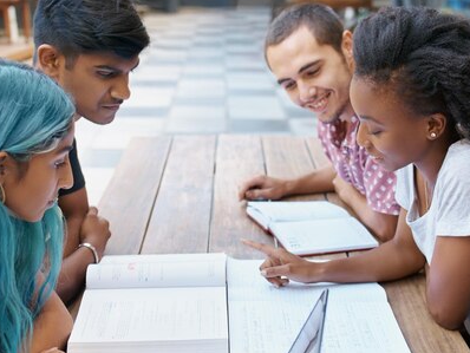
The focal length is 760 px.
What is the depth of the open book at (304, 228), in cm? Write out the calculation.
Opposite edges: (246, 203), (378, 243)
True size ≈ 31.9 cm
Size in the image = √((378 − 246)² + (243 − 203)²) = 138 px
Distance = focal length × true size / size in the image = 760 × 31.9 / 138 = 175.7 cm
